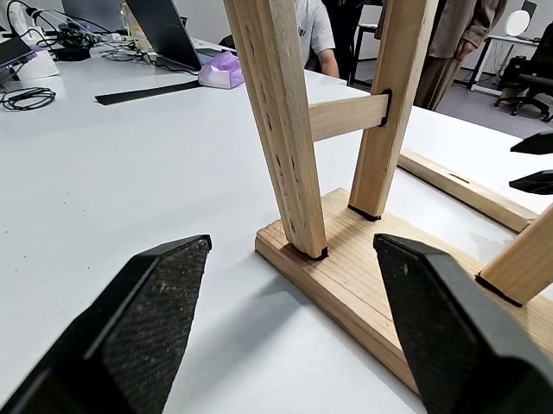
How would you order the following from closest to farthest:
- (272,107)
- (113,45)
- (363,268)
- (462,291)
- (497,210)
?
(462,291) → (272,107) → (363,268) → (497,210) → (113,45)

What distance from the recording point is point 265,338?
0.193 meters

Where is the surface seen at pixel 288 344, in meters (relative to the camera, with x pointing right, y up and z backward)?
(0.004, -0.089, -0.191)

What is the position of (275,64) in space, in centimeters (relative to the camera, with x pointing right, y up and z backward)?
(-0.4, 8.2, -13.4)

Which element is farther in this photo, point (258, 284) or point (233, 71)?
point (233, 71)

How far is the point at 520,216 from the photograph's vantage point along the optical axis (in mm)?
305

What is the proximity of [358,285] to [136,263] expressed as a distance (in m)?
0.178

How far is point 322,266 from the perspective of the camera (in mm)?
218

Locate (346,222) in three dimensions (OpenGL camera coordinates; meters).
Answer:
(0.066, 0.000, -0.274)

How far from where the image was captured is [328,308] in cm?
20.6

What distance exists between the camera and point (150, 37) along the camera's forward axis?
812mm

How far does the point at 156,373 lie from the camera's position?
0.064m

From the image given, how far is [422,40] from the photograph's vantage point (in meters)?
0.187

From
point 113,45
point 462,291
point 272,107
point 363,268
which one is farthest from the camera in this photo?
point 113,45

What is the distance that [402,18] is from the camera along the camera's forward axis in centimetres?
18.0

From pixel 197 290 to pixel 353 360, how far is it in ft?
0.470

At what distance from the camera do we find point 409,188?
37.8 cm

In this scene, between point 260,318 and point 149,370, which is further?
point 260,318

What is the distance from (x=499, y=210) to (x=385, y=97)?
23.1cm

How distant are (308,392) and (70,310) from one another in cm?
19.4

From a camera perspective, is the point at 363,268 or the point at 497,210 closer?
the point at 363,268

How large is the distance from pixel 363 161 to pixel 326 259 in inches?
4.08

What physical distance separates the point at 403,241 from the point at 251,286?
168mm
